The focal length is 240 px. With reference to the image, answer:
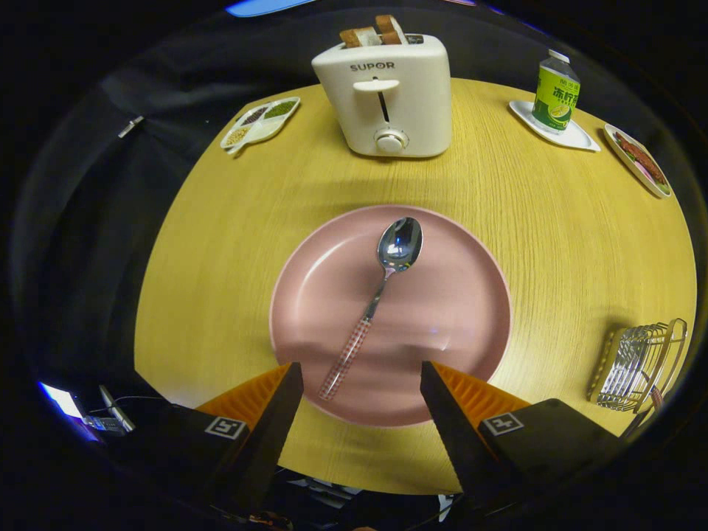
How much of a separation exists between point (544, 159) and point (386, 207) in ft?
0.780

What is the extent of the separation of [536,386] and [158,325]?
50.8 cm

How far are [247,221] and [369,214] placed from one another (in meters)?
0.173

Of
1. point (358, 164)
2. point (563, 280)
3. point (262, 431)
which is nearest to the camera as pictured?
point (262, 431)

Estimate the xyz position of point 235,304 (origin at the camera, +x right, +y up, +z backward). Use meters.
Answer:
(-0.139, -0.051, -0.257)

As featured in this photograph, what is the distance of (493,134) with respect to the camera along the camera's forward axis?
24.3cm

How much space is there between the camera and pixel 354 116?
20.6cm

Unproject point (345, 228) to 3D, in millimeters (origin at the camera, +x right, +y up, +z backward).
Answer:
(-8, 40, -231)

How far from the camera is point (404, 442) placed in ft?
0.518

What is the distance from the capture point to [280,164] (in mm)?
321

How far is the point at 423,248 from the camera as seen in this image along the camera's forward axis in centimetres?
21.3

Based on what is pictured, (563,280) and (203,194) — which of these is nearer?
(563,280)

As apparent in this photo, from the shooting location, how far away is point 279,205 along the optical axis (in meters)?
0.289

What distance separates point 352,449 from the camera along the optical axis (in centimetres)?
16.6

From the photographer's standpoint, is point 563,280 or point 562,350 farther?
point 563,280

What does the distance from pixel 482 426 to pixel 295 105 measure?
1.838ft

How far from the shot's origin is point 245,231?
0.291 metres

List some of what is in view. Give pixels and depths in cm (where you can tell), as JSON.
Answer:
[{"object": "pink plate", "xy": [460, 310], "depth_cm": 18.6}, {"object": "bench", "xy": [571, 236]}]
